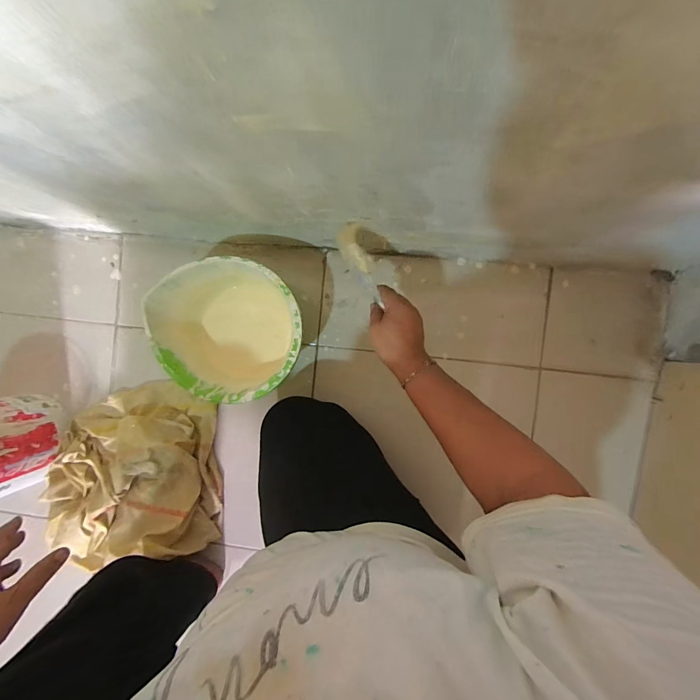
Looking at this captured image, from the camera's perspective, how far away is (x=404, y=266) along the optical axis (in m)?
0.661

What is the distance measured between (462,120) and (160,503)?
2.539 feet

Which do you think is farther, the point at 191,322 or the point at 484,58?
the point at 191,322

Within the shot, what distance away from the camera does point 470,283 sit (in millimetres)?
639

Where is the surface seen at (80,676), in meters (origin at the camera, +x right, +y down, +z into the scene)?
(-0.444, 0.539, 0.587)

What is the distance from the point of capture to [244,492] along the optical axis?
727 mm

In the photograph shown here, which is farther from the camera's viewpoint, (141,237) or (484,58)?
(141,237)

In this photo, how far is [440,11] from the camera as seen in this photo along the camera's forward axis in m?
0.181

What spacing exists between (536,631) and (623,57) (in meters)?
0.313

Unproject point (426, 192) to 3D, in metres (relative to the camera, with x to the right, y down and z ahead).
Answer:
(0.085, -0.176, 0.398)

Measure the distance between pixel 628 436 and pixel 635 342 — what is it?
0.166 m

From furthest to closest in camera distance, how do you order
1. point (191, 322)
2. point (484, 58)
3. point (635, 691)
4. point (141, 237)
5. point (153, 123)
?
1. point (141, 237)
2. point (191, 322)
3. point (153, 123)
4. point (484, 58)
5. point (635, 691)

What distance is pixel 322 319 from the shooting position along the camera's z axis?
0.672m

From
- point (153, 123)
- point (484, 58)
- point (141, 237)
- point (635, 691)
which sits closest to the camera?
point (635, 691)

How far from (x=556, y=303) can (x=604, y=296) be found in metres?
0.078

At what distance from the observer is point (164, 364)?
1.850ft

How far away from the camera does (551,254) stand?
0.613m

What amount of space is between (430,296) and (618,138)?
0.390m

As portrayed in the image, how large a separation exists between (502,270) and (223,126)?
51.4cm

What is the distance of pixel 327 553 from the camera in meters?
0.265

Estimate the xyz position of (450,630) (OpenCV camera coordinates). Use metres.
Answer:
(0.058, 0.162, 0.205)

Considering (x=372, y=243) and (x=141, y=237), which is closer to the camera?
(x=372, y=243)

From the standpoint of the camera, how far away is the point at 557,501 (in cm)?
31.1
